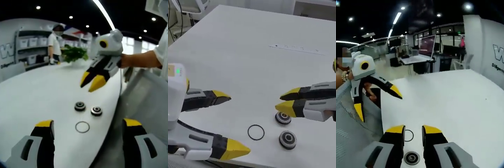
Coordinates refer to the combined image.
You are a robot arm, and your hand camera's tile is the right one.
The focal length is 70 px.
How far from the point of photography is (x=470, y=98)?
1.165 feet

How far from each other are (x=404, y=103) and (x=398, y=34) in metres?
4.948

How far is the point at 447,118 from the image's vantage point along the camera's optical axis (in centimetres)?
25.3

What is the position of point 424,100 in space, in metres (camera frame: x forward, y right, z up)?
(0.345, 0.021, -0.079)

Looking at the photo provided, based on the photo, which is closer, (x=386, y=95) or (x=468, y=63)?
(x=386, y=95)

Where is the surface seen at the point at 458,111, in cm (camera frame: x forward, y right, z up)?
(28.3, 17.1, -11.6)

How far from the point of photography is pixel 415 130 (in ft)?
0.693

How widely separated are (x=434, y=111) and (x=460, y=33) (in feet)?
11.632

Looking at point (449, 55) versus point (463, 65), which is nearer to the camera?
point (463, 65)

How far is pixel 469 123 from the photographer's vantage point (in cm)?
22.0

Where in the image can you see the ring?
[408, 135]

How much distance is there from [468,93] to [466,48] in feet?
6.542

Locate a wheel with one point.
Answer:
(412, 158)

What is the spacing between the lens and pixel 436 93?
0.398m

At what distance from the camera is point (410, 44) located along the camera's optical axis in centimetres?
444.2

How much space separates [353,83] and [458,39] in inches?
140.23

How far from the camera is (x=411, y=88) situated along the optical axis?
0.434m

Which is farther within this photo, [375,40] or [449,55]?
[375,40]

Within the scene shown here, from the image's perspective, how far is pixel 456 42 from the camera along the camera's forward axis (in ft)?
8.549
